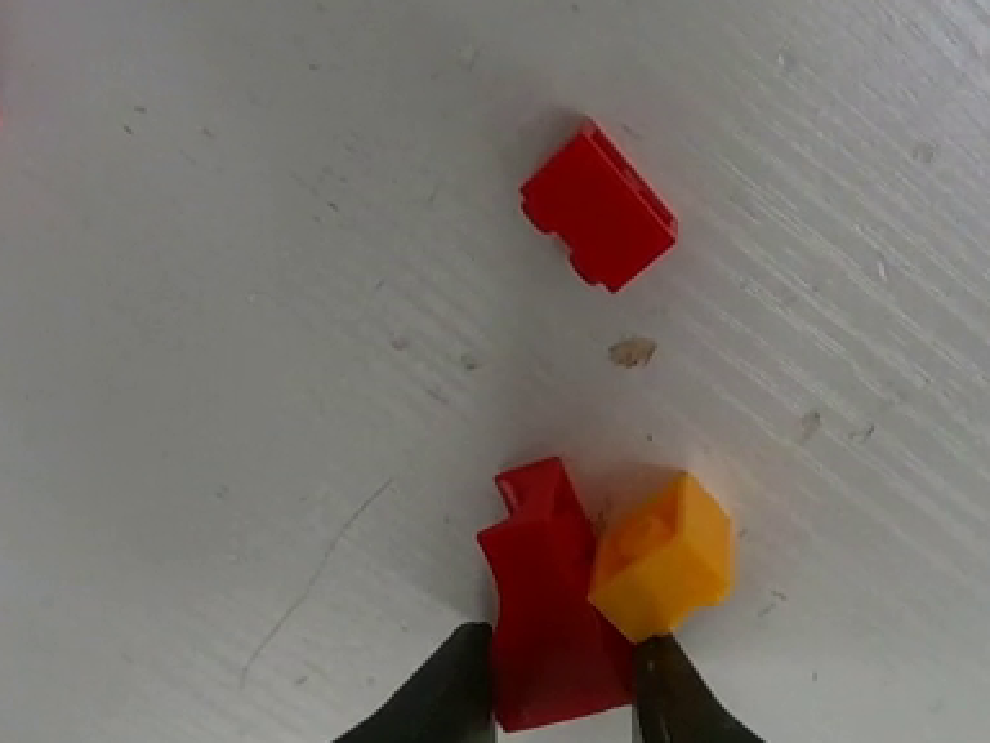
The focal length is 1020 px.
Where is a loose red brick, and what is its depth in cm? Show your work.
Pixel: (599, 210)
Edges: (549, 156), (649, 268)
Size in the image = sqrt((649 - 549)^2 + (268 - 156)^2) = 150 px
Actual size: about 1.6 cm
Distance from the camera = focal length * actual size / size in the image = 1020 * 1.6 / 150 = 10.9 cm
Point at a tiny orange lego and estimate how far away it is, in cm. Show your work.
Pixel: (666, 555)
Edges: (593, 604), (730, 518)
Size in the image = sqrt((730 - 593)^2 + (604 - 518)^2) = 162 px
Actual size: about 2.2 cm
Distance from the camera = focal length * actual size / size in the image = 1020 * 2.2 / 162 = 13.9 cm
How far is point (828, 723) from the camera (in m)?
0.16
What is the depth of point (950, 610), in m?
0.14
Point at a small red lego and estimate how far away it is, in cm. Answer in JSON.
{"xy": [553, 615], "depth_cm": 13.5}
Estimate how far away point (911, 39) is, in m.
0.11
